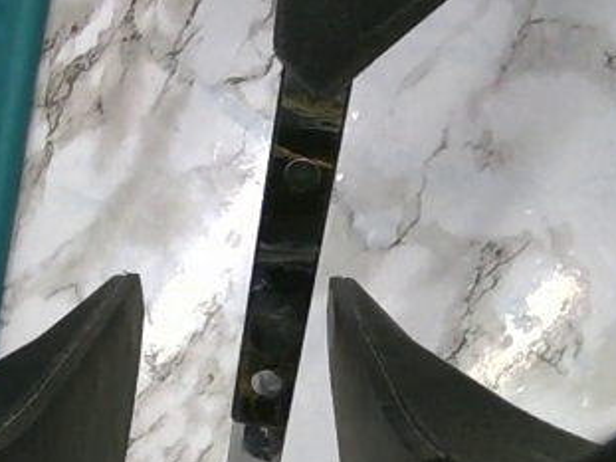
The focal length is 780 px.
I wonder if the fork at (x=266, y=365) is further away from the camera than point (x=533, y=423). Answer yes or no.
yes
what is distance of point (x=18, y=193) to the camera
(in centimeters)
35.3
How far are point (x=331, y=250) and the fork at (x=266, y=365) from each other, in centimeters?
17.7
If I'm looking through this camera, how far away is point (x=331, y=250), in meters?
0.332
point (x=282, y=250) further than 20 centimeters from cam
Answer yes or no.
no
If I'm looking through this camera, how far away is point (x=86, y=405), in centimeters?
9.7
